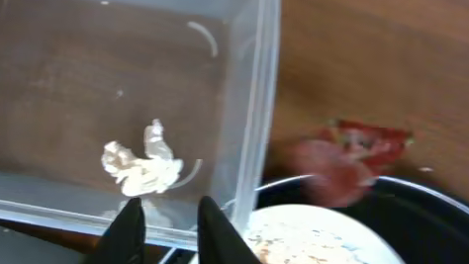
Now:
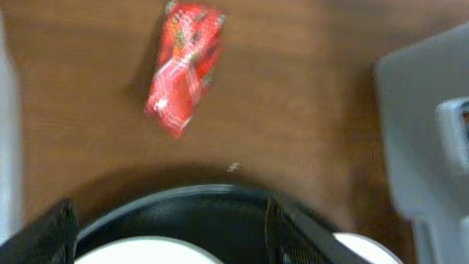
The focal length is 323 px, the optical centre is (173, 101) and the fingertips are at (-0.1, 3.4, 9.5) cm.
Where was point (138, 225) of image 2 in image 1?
[308, 195]
